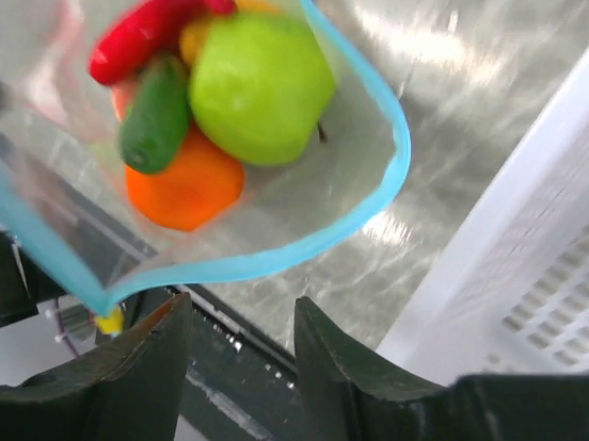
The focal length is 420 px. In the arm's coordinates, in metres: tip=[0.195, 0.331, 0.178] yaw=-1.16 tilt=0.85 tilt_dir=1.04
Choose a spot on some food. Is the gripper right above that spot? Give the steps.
Food: pixel (154, 130)
Spot straight below the gripper: (387, 235)
Error right in the image ≈ -0.074 m
Error up in the image ≈ 0.064 m
Image right, in the arm's axes = (cos(yaw), sin(yaw)) = (cos(-1.16), sin(-1.16)) = (0.399, -0.917)
Image up, in the arm's axes = (-sin(yaw), cos(yaw)) = (0.917, 0.399)
Move = error right × image right + error up × image up = -0.074 × (0.399, -0.917) + 0.064 × (0.917, 0.399) = (0.029, 0.093) m
New position = tip + move = (0.195, 0.331) + (0.029, 0.093) = (0.224, 0.424) m
Length of the move = √(0.029² + 0.093²) = 0.097 m
Lined up (within 0.02 m)? 0.097 ≥ 0.02, so no
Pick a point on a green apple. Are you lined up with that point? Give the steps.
Green apple: pixel (263, 84)
Spot straight below the gripper: (387, 235)
Error right in the image ≈ -0.030 m
Error up in the image ≈ 0.084 m
Image right, in the arm's axes = (cos(yaw), sin(yaw)) = (cos(-1.16), sin(-1.16)) = (0.399, -0.917)
Image up, in the arm's axes = (-sin(yaw), cos(yaw)) = (0.917, 0.399)
Move = error right × image right + error up × image up = -0.030 × (0.399, -0.917) + 0.084 × (0.917, 0.399) = (0.065, 0.061) m
New position = tip + move = (0.195, 0.331) + (0.065, 0.061) = (0.260, 0.392) m
Length of the move = √(0.065² + 0.061²) = 0.089 m
Lined up (within 0.02 m)? 0.089 ≥ 0.02, so no
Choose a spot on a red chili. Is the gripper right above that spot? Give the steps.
Red chili: pixel (148, 29)
Spot straight below the gripper: (387, 235)
Error right in the image ≈ -0.140 m
Error up in the image ≈ 0.134 m
Image right, in the arm's axes = (cos(yaw), sin(yaw)) = (cos(-1.16), sin(-1.16)) = (0.399, -0.917)
Image up, in the arm's axes = (-sin(yaw), cos(yaw)) = (0.917, 0.399)
Move = error right × image right + error up × image up = -0.140 × (0.399, -0.917) + 0.134 × (0.917, 0.399) = (0.067, 0.182) m
New position = tip + move = (0.195, 0.331) + (0.067, 0.182) = (0.262, 0.513) m
Length of the move = √(0.067² + 0.182²) = 0.194 m
Lined up (within 0.02 m)? 0.194 ≥ 0.02, so no
